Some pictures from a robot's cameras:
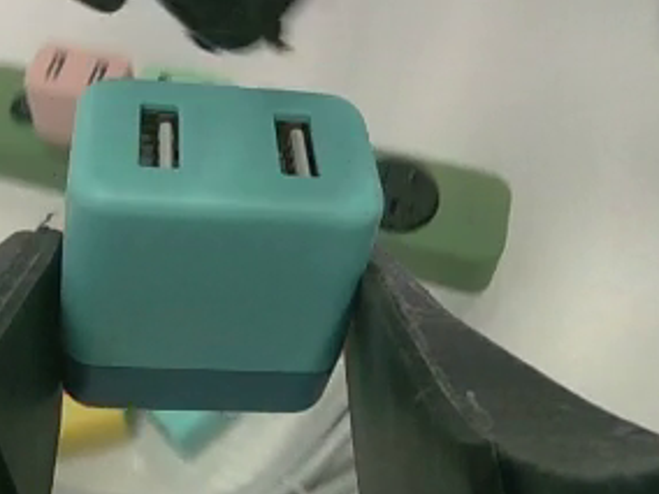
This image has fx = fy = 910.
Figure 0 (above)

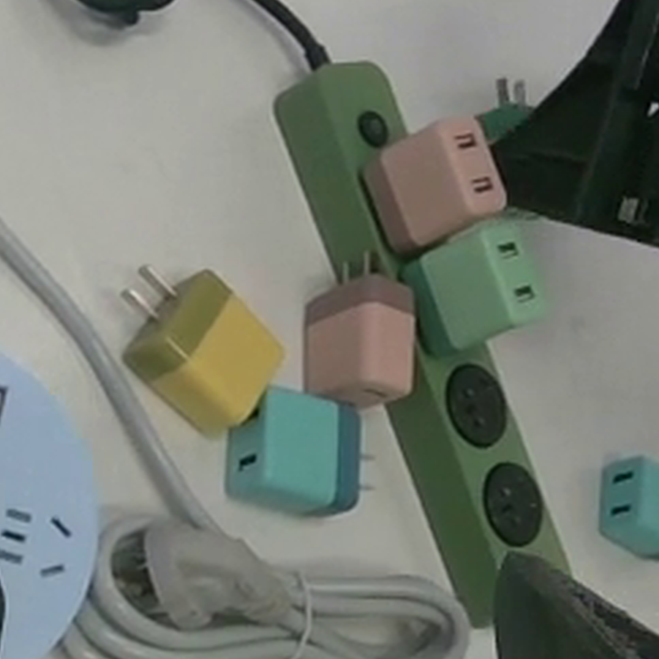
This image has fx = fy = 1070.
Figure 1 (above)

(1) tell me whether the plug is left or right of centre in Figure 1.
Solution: left
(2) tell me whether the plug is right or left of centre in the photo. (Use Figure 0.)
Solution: left
